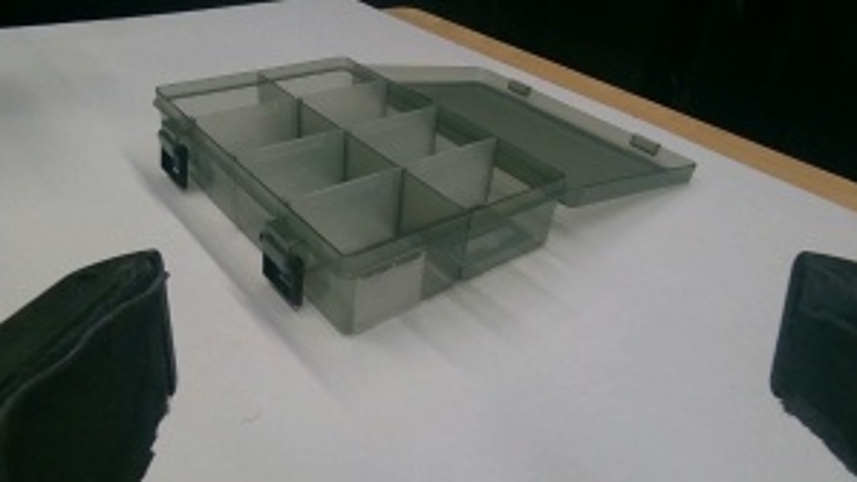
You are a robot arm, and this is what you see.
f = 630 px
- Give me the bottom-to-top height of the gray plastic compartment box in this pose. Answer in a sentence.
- In this pose, the height of the gray plastic compartment box is 4.4cm.
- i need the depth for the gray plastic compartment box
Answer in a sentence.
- Seen from the camera, the gray plastic compartment box lies at a depth of 28.8cm.
